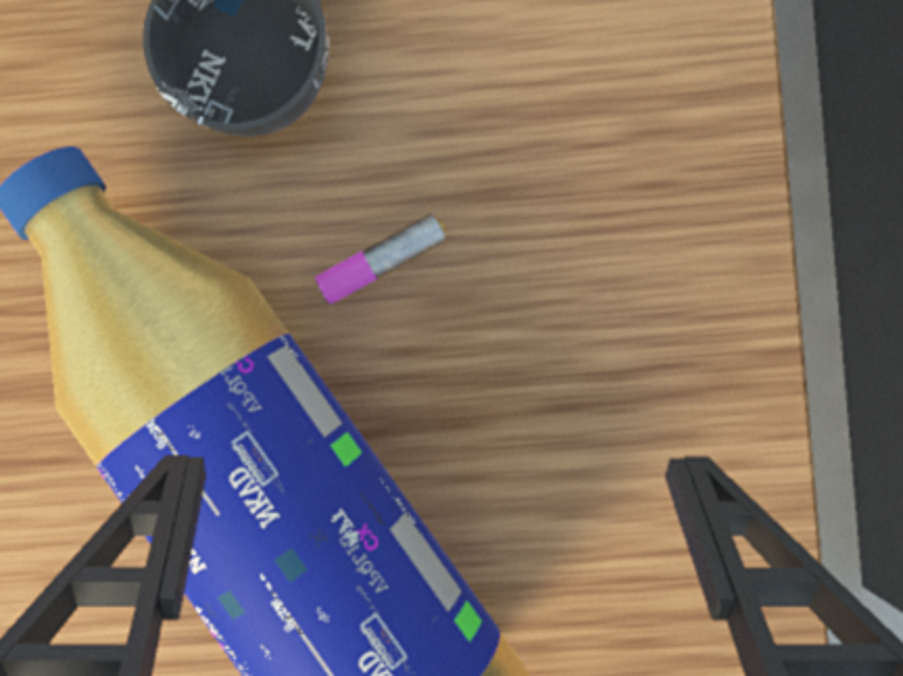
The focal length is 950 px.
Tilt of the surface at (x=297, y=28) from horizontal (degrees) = 1
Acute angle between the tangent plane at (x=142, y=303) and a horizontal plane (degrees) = 34
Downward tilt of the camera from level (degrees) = 89
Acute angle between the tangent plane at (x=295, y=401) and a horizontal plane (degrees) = 55
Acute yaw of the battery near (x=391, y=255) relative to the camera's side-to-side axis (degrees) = 29
